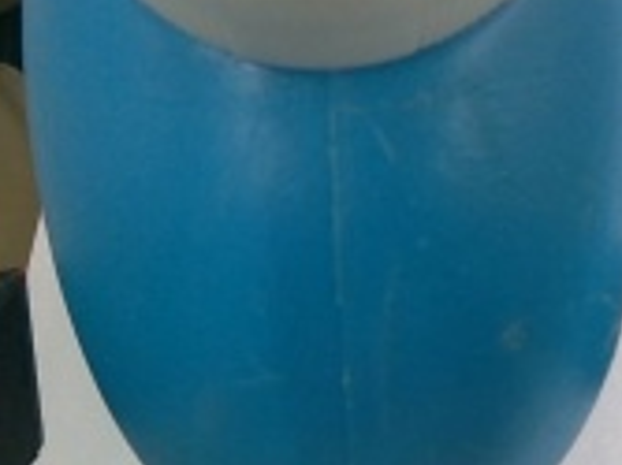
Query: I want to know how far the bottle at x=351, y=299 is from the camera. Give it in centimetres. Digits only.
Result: 4.6
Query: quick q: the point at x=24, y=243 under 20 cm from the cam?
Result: No
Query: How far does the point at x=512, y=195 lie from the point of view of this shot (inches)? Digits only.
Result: 2.1
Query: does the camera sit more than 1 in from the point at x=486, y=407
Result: Yes
